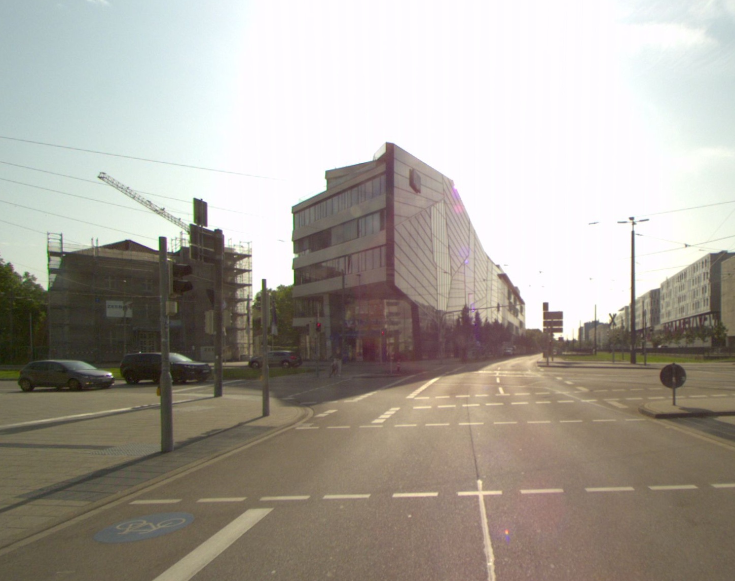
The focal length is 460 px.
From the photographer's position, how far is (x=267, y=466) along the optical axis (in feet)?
24.5

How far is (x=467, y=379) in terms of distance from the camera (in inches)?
904

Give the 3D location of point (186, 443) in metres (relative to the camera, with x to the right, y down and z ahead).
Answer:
(-3.28, 2.96, 9.56)

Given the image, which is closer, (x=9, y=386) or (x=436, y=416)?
(x=436, y=416)

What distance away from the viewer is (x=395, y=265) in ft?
153

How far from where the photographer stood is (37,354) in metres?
68.2

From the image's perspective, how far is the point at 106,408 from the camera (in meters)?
15.9

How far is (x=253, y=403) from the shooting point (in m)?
16.9

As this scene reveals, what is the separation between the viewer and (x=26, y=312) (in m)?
81.6

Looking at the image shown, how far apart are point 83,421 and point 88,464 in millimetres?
5442

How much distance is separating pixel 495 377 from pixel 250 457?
18433mm

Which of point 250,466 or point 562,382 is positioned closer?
point 250,466

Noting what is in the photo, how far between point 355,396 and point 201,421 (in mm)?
6156

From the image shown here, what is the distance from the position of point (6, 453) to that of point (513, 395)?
1276cm

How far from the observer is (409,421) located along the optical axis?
11.0 metres

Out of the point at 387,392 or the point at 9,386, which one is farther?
the point at 9,386

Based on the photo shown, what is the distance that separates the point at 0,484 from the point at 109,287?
63.0 metres

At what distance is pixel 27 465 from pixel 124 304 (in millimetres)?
60051

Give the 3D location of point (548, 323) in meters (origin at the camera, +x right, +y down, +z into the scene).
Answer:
(18.13, 3.04, 43.41)

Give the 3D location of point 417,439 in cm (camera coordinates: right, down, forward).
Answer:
(99, 285, 865)

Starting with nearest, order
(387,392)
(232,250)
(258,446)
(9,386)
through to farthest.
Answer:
(258,446) → (387,392) → (9,386) → (232,250)

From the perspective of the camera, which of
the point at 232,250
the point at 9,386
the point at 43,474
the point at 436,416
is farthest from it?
the point at 232,250

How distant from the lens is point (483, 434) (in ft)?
28.5
